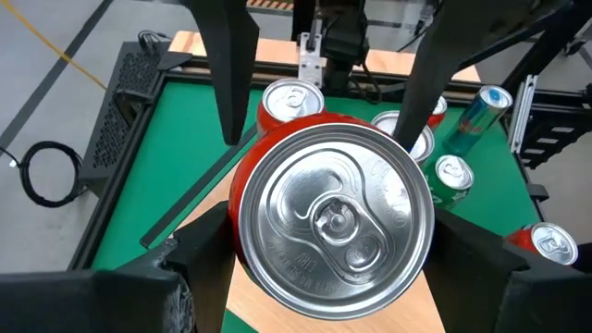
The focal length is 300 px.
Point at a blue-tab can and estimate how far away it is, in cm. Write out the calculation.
Pixel: (492, 102)
Endpoints: (465, 109), (486, 129)
Apparent size = √((486 − 465)² + (129 − 109)²) = 29 px
True size ≈ 5.1 cm
Distance = focal length × true size ÷ apparent size = 300 × 5.1 ÷ 29 = 52.8 cm
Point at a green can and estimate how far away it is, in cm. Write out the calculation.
Pixel: (449, 172)
Endpoints: (442, 155), (458, 202)
Apparent size = √((458 − 442)² + (202 − 155)²) = 50 px
True size ≈ 6.8 cm
Distance = focal length × true size ÷ apparent size = 300 × 6.8 ÷ 50 = 40.8 cm
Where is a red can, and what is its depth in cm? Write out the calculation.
Pixel: (292, 100)
Endpoints: (257, 112), (319, 89)
Apparent size = √((319 − 257)² + (112 − 89)²) = 66 px
True size ≈ 5.8 cm
Distance = focal length × true size ÷ apparent size = 300 × 5.8 ÷ 66 = 26.4 cm
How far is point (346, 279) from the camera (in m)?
0.08
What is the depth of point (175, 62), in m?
0.64
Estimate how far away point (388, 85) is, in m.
0.67
